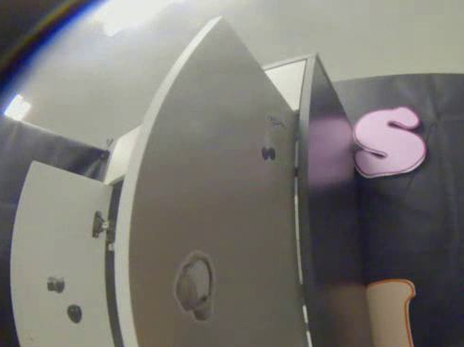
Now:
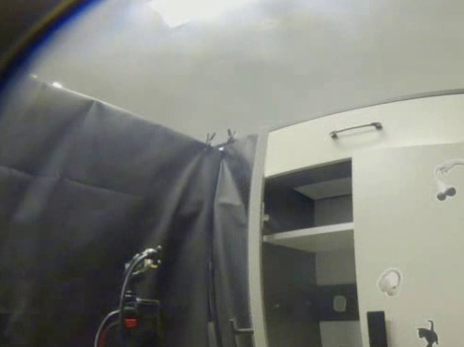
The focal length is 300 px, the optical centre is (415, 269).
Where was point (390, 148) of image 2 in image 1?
hidden
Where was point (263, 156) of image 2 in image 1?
[116, 159]
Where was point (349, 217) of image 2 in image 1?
hidden
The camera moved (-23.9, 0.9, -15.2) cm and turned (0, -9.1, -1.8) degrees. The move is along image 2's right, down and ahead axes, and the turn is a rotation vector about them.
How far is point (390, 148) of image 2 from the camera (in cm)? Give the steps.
Same point in image 1: hidden, so can't triangulate
Estimated depth ≈ 57.6 cm
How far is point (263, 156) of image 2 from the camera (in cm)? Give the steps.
Same point in image 1: (116, 159)
Lens distortion: too large to triangulate
Estimated depth ≈ 62.7 cm
